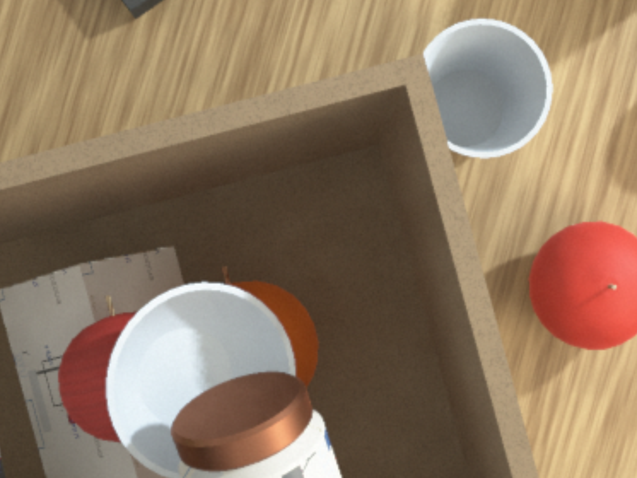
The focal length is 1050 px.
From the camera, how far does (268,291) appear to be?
563mm

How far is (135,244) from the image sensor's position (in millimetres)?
652

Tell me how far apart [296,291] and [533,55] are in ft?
0.666

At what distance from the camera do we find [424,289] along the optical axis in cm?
60.7

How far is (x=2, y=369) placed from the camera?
25.63 inches

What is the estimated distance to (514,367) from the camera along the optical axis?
65.2 centimetres

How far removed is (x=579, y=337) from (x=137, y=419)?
26.0cm

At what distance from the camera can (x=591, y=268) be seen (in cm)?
58.4

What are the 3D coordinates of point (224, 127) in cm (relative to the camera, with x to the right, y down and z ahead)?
(-3.9, -4.6, 43.6)

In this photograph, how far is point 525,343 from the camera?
25.69 inches

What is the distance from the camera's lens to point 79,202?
54.7 cm

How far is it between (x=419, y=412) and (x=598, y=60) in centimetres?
25.0

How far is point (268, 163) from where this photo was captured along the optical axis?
596 millimetres

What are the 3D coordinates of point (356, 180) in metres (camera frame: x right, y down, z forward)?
(0.023, -0.037, 0.653)

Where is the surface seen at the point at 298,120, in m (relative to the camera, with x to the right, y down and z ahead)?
(-0.009, -0.052, 0.459)
